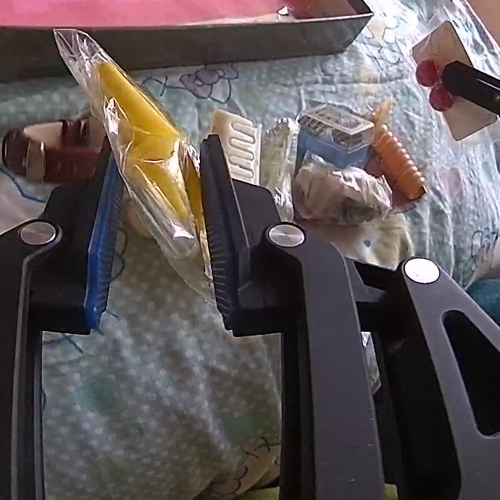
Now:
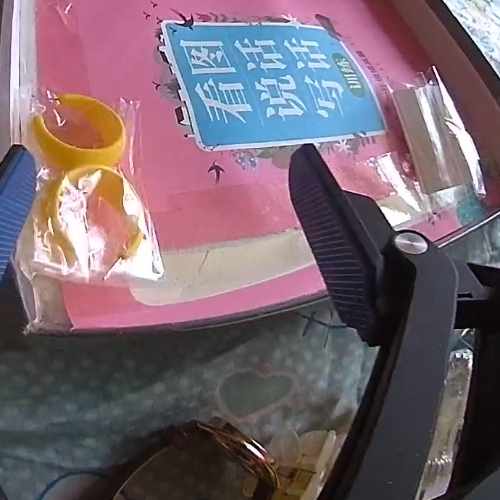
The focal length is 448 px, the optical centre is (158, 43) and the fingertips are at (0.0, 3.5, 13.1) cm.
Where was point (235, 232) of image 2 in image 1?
[92, 21]
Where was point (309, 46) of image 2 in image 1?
out of view
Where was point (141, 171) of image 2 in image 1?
out of view
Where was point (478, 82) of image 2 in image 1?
out of view
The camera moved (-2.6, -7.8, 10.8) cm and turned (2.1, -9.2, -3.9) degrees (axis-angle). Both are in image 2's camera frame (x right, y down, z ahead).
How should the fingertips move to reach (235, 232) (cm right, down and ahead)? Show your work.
Match in image 1: (92, 21)
Lens distortion: too large to triangulate
Estimated depth ≈ 16.6 cm
Right of the camera ≈ 3.1 cm
Down from the camera ≈ 7.6 cm
Offset = (right, down, depth) - fingertips = (3.1, 7.6, 16.6) - (0.0, 3.5, 13.1) = (3.1, 4.1, 3.5) cm
If I closed now, would that point be between the fingertips? no
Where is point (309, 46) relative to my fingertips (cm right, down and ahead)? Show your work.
Match in image 1: out of view, so can't triangulate
Estimated depth ≈ 25.9 cm
Right of the camera ≈ 9.1 cm
Down from the camera ≈ 0.2 cm
Offset = (right, down, depth) - fingertips = (9.1, 0.2, 25.9) - (0.0, 3.5, 13.1) = (9.1, -3.3, 12.8) cm
If I closed now, would that point be between the fingertips? no
